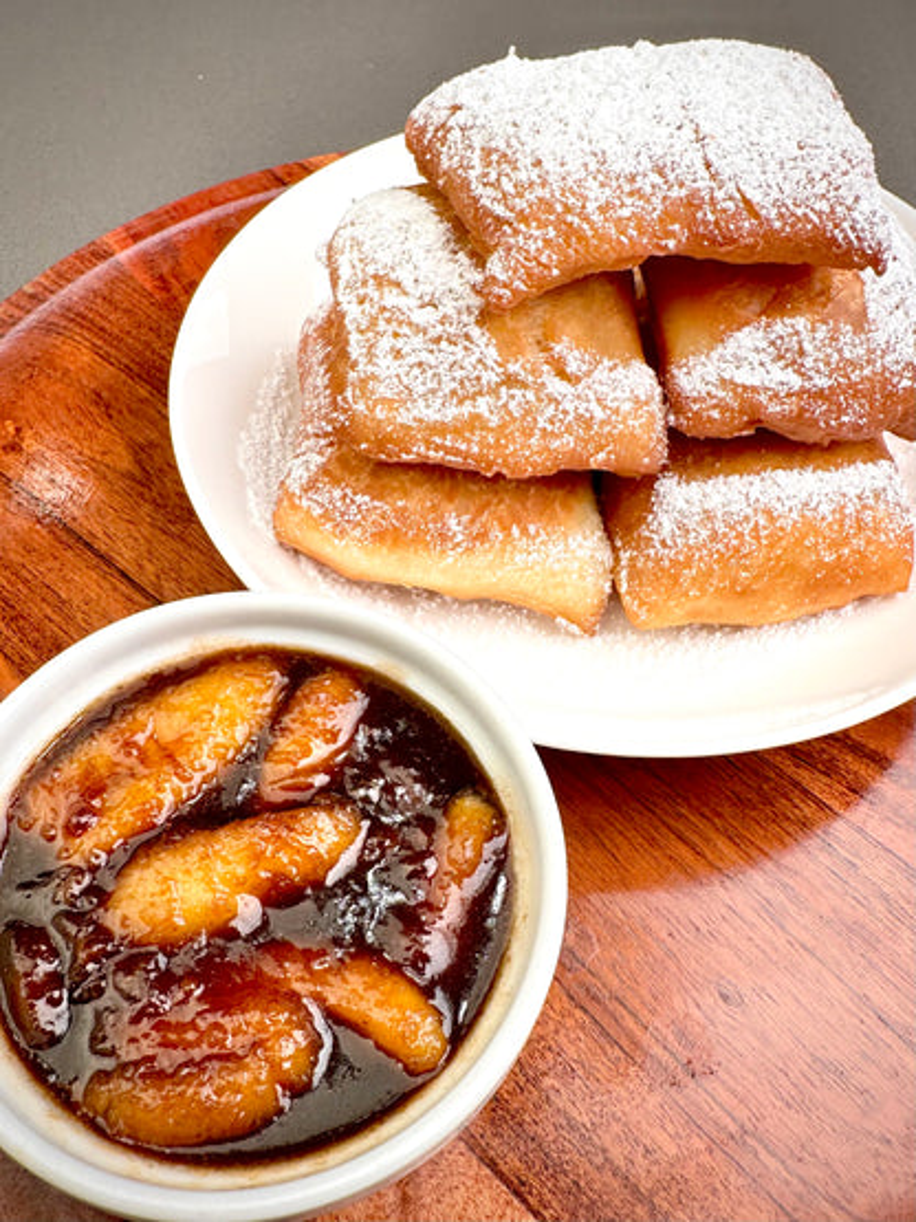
The caramelized banana slice at [150, 758], the fried dough square at [648, 164]: bigger? Tell me briefly.
That's the fried dough square.

So how far away from us is the fried dough square at [648, 164] in this picture? Tell me briefly.
About 357 mm.

How far is the fried dough square at [648, 164] to the caramelized banana slice at [150, 758]? Tell me briefly.
The distance is about 153 mm.

